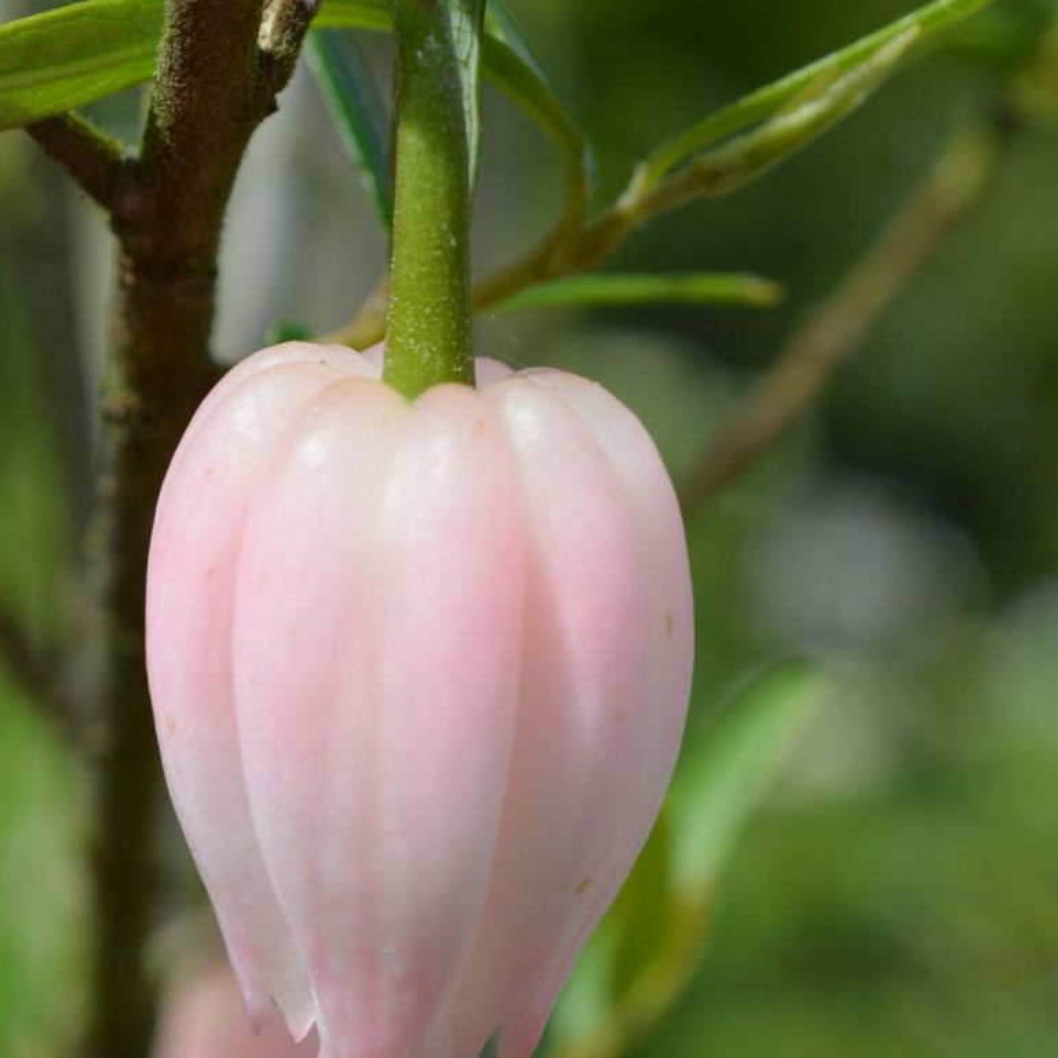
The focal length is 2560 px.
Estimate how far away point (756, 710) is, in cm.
15.7
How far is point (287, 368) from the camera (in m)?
0.084
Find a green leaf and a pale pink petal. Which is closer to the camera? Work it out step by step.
Green leaf: at (646, 291), depth ≈ 11.0 cm
Pale pink petal: at (382, 701), depth ≈ 8.1 cm
Comparison: 8.1 < 11.0
Closer to the camera: pale pink petal
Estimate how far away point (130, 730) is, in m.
0.114
